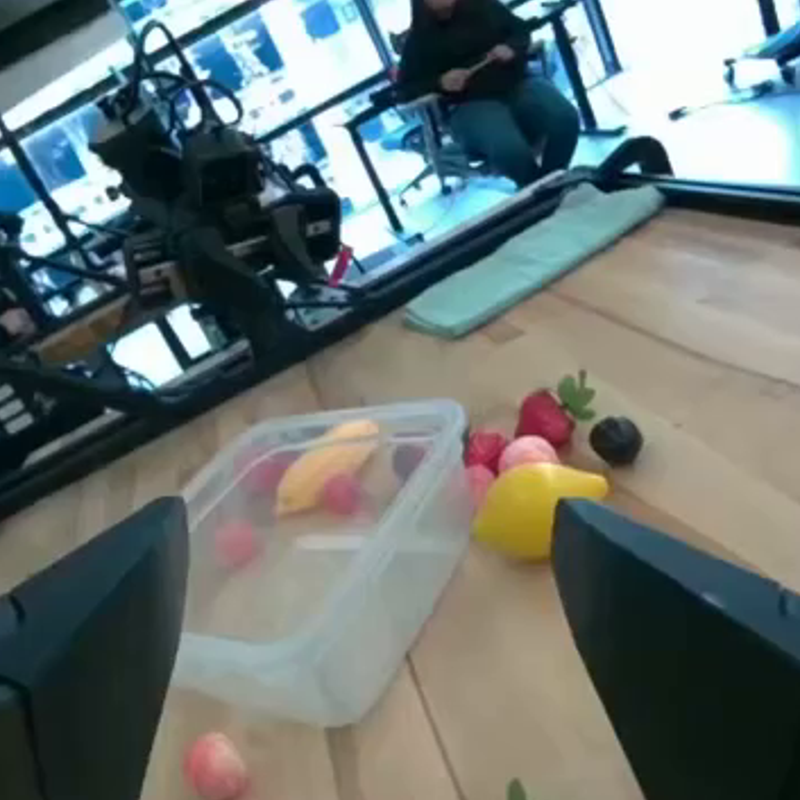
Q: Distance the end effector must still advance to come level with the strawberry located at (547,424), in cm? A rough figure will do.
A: 28 cm
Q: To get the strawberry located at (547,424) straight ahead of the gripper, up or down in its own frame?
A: down
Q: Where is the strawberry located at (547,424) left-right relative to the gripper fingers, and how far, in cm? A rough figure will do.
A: right by 11 cm
